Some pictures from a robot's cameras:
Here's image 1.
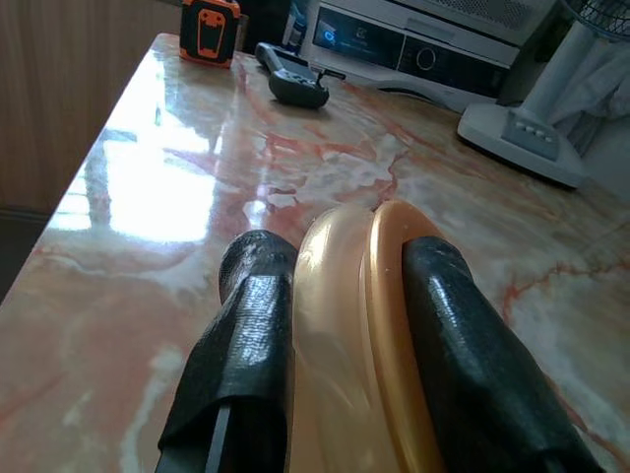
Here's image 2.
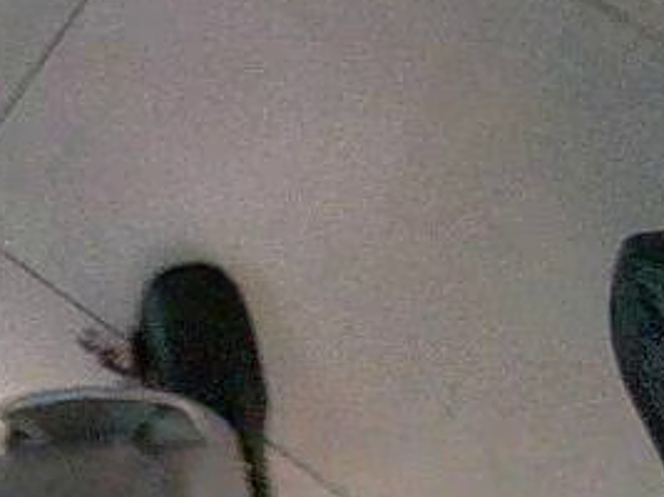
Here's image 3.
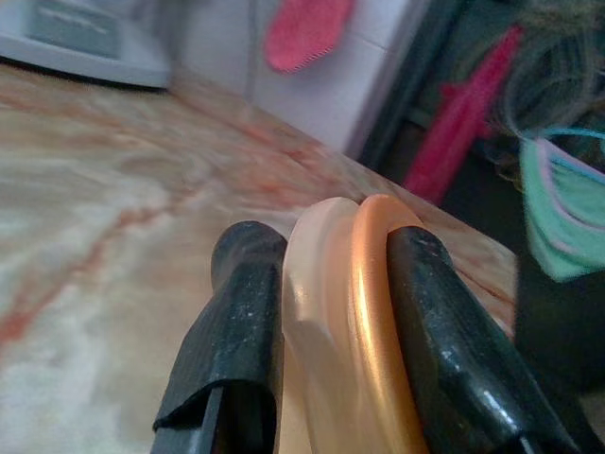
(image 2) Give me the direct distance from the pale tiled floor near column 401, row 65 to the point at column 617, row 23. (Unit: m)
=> 0.134 m
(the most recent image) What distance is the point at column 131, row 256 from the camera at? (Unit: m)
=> 0.271 m
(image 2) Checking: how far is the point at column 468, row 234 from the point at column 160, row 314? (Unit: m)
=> 0.192 m
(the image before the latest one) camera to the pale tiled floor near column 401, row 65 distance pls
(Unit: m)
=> 0.630 m
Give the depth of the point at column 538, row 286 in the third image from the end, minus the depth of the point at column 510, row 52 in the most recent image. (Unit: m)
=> -0.221 m
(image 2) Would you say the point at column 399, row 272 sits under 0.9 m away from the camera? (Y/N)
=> Y
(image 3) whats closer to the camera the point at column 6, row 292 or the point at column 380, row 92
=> The point at column 6, row 292
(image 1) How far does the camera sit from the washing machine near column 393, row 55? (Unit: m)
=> 0.887 m
